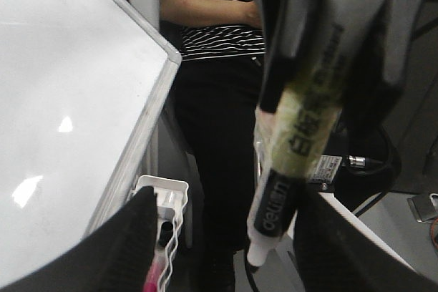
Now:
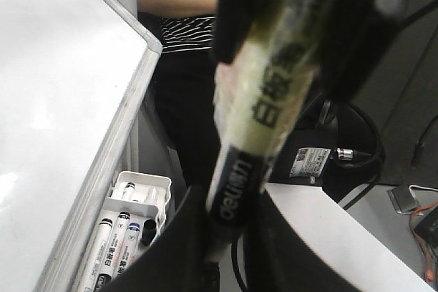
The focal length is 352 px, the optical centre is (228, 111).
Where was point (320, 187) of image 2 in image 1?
[332, 194]
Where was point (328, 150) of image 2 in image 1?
[340, 158]
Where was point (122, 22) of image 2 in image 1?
[144, 35]
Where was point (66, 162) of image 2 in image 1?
[92, 167]
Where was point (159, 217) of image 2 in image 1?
[176, 219]
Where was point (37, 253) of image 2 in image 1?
[65, 249]
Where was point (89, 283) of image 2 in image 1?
hidden
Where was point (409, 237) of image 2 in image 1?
[429, 246]
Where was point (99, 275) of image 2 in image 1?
hidden
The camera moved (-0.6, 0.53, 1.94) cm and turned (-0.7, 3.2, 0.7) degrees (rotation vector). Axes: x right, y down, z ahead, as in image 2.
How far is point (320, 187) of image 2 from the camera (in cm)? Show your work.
Match in image 1: (332, 194)
Lens distortion: small
Corrected for the turn = (332, 194) rotated by (0.7, -3.2, -0.7) degrees = (312, 187)
Parallax in x = 312 - 320 = -8 px, too small to triangulate
Depth ≈ 45.6 cm
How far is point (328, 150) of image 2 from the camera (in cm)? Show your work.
Match in image 1: (340, 158)
Lens distortion: small
Corrected for the turn = (340, 158) rotated by (0.7, -3.2, -0.7) degrees = (319, 152)
Parallax in x = 319 - 328 = -9 px, too small to triangulate
Depth ≈ 40.6 cm
